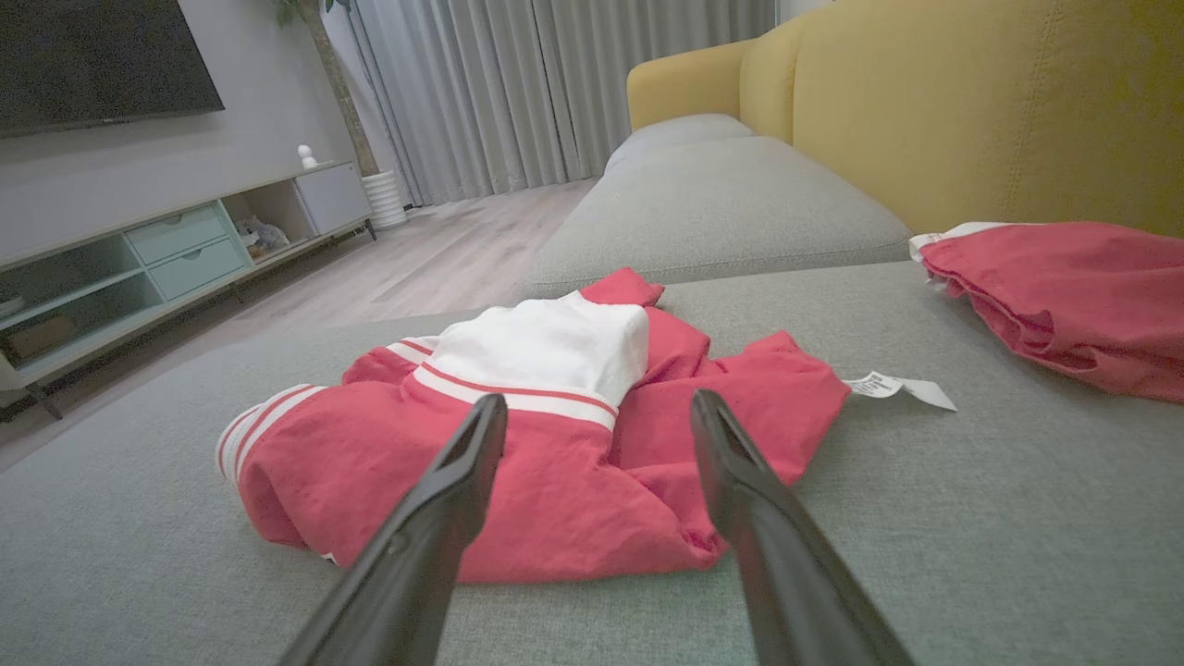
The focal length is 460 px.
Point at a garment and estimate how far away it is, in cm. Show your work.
Pixel: (598, 363)
Edge pixels: (218, 457), (840, 403)
Size in pixels = √((840 − 218)² + (457 − 403)²) = 624 px
True size ≈ 30.6 cm
Distance from the camera = focal length × true size ÷ size in pixels = 460 × 30.6 ÷ 624 = 22.6 cm
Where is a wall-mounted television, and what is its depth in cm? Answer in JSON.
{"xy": [100, 58], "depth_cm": 169.8}
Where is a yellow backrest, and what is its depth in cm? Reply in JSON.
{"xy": [988, 107], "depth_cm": 46.2}
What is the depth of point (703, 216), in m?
0.655
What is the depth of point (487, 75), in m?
3.317
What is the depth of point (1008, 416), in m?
0.208
